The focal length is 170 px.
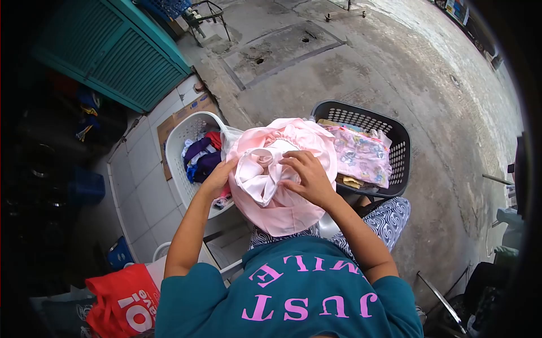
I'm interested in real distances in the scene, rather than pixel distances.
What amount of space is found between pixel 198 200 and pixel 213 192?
0.041 m

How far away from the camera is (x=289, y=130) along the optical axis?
1.600 ft

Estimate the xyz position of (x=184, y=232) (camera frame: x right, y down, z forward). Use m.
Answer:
(-0.173, 0.123, 0.337)

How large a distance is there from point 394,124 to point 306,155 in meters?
0.540

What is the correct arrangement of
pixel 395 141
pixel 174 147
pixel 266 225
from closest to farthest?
pixel 266 225 < pixel 395 141 < pixel 174 147

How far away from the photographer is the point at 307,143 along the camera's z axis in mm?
475

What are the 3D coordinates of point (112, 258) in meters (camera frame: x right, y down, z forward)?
(-1.328, 0.719, 0.940)

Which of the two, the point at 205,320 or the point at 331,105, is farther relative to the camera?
the point at 331,105

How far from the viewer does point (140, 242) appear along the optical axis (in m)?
1.157

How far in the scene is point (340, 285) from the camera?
0.728 feet

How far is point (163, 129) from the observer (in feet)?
4.044

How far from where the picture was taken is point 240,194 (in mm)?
421

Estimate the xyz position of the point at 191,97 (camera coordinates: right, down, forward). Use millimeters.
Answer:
(-581, -634, 1207)

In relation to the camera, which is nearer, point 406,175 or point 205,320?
point 205,320

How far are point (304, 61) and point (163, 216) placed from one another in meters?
1.621

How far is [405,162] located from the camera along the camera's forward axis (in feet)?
1.697

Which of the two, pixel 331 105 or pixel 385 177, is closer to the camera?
pixel 385 177

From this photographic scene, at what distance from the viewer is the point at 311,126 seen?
57.3 cm

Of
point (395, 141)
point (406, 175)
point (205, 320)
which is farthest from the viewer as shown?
point (395, 141)

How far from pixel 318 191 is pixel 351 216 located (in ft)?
0.291

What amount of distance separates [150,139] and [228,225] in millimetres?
1059

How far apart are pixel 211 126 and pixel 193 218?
22.87 inches

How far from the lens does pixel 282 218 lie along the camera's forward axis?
427 millimetres
